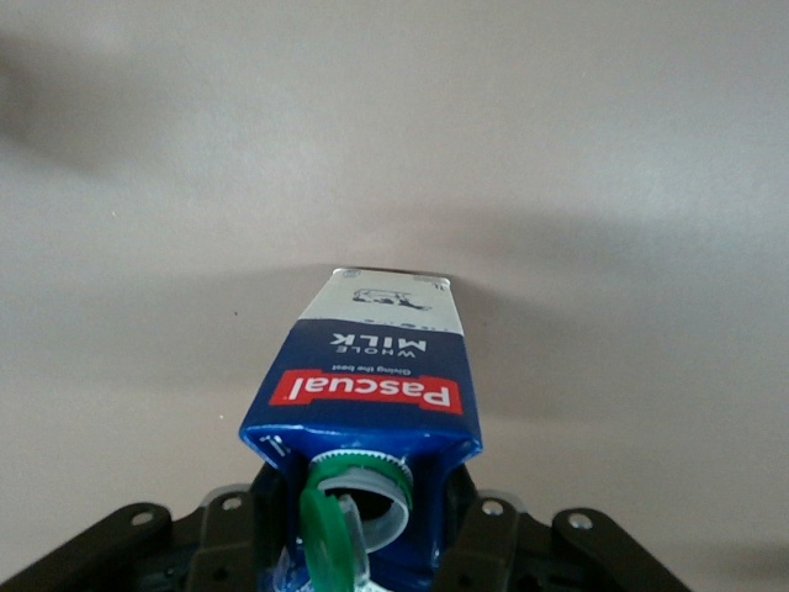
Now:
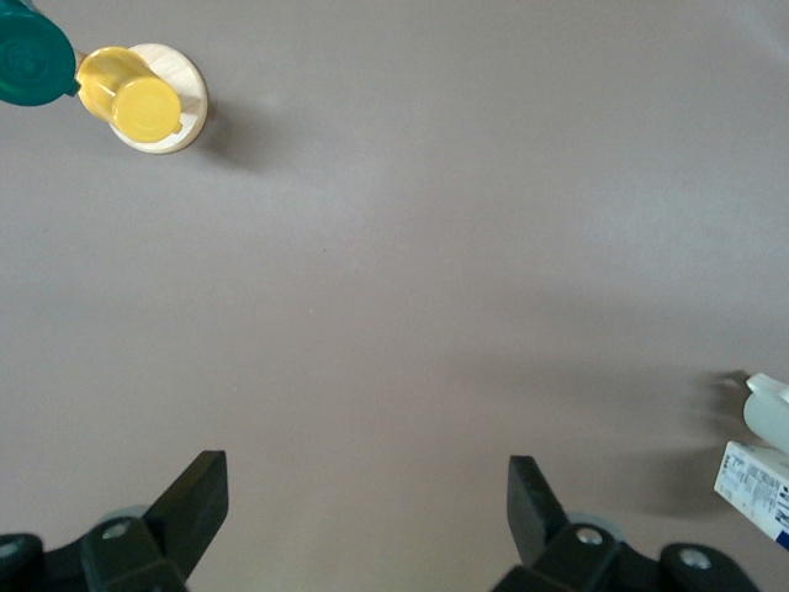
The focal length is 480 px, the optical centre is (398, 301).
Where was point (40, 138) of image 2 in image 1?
out of view
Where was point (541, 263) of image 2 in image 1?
[621, 320]
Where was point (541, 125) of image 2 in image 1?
[628, 70]
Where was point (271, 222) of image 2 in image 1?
[133, 265]
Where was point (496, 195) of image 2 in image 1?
[543, 204]
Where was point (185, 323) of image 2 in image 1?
out of view
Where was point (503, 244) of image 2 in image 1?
[556, 291]
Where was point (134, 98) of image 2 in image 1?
out of view
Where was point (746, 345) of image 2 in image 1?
out of view
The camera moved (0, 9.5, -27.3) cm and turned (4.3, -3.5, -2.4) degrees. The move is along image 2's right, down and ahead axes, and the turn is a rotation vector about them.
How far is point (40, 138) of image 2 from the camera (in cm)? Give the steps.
In image 1: out of view, so can't triangulate
Depth by eye ≈ 61.7 cm
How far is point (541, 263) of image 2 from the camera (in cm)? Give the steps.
In image 1: (621, 320)
Lens distortion: small
Corrected for the turn = (621, 320) rotated by (-4.3, 3.5, 2.4) degrees = (658, 368)
Shift in x = 658 - 541 = 117 px
Pixels from centre = 658 - 398 = 260 px
Depth = (focal length * move right - pixels from centre * move ahead) / shift = (480 * 0 - 260 * (-27.3)) / 117 = (0 - (-7098)) / 117 = 7098 / 117 = 60.7 cm
